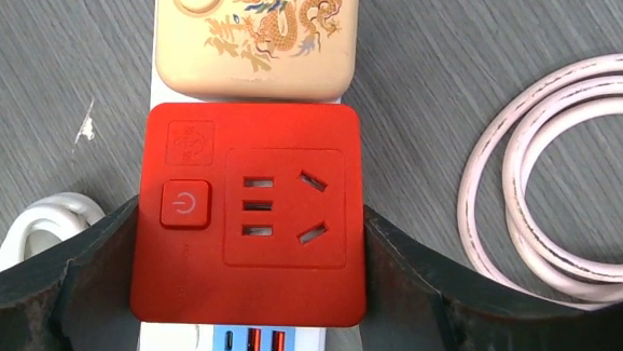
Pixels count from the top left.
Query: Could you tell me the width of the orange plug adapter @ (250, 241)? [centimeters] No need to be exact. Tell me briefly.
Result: Edge to edge, the orange plug adapter @ (250, 241) spans 6 centimeters.
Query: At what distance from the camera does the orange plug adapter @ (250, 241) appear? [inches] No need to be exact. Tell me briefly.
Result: From where the picture was taken, the orange plug adapter @ (250, 241) is about 5 inches away.
